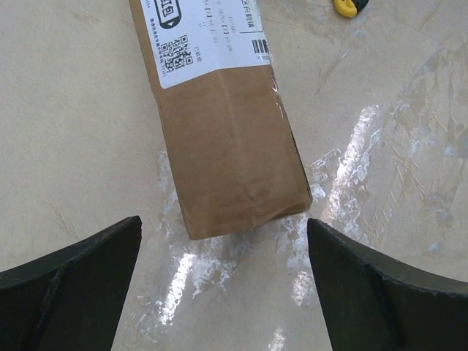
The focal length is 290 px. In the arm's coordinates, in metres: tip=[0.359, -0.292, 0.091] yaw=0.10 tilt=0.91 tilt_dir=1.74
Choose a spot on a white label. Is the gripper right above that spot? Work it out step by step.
White label: pixel (199, 36)
Where the gripper would land: (223, 224)
Offset right in the picture ~ -0.013 m
Offset up in the picture ~ 0.099 m
Picture right, in the arm's axes = (cos(yaw), sin(yaw)) = (cos(0.10), sin(0.10)) = (0.995, 0.100)
Picture up, in the arm's axes = (-sin(yaw), cos(yaw)) = (-0.100, 0.995)
Move = offset right * picture right + offset up * picture up = -0.013 * (0.995, 0.100) + 0.099 * (-0.100, 0.995) = (-0.023, 0.097) m
Target = tip + move = (0.359, -0.292) + (-0.023, 0.097) = (0.336, -0.195) m
Distance to move = sqrt((-0.023)**2 + 0.097**2) = 0.100 m
Lined up (within 0.02 m)? 0.100 >= 0.02, so no
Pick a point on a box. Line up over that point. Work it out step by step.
Box: pixel (239, 175)
Where the gripper would land: (223, 224)
Offset right in the picture ~ 0.009 m
Offset up in the picture ~ 0.025 m
Picture right, in the arm's axes = (cos(yaw), sin(yaw)) = (cos(0.10), sin(0.10)) = (0.995, 0.100)
Picture up, in the arm's axes = (-sin(yaw), cos(yaw)) = (-0.100, 0.995)
Move = offset right * picture right + offset up * picture up = 0.009 * (0.995, 0.100) + 0.025 * (-0.100, 0.995) = (0.006, 0.026) m
Target = tip + move = (0.359, -0.292) + (0.006, 0.026) = (0.365, -0.266) m
Distance to move = sqrt(0.006**2 + 0.026**2) = 0.027 m
Lined up to begin with (within 0.02 m)? 0.027 >= 0.02, so no
